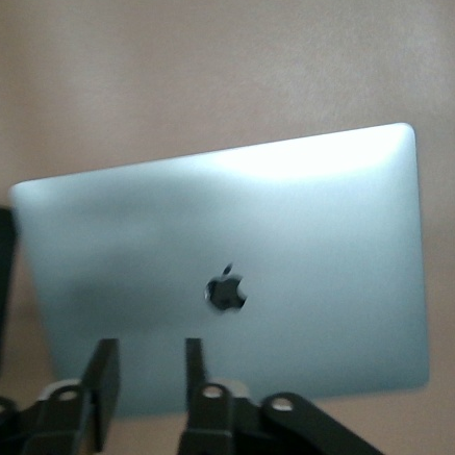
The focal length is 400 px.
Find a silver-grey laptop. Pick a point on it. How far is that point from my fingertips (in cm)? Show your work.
Where the fingertips would meet: pixel (151, 362), depth ≈ 16.4 cm
Silver-grey laptop: pixel (143, 249), depth ≈ 31.3 cm
Forward = object depth - fingertip depth = 31.3 - 16.4 = 14.9 cm
Right of the fingertips ≈ -1.6 cm
Down from the fingertips ≈ -3.2 cm
Distance = √(forward² + right² + down²) = √(14.9² + (-1.6)² + (-3.2)²) = 15.3 cm
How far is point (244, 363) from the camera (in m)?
0.324
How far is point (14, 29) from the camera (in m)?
0.299
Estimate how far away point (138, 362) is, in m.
0.330
